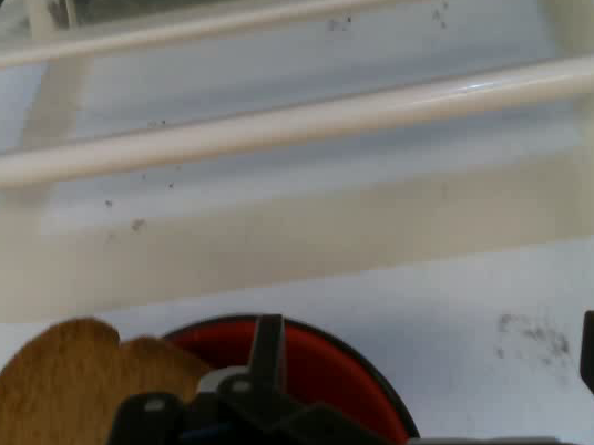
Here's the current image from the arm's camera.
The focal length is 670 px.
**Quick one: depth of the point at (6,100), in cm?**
52.5

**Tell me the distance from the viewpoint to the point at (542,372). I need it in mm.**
340

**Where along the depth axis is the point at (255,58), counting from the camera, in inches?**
20.1

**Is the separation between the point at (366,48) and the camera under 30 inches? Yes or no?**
Yes

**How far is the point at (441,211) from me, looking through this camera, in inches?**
15.9

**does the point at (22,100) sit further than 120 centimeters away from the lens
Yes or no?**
No

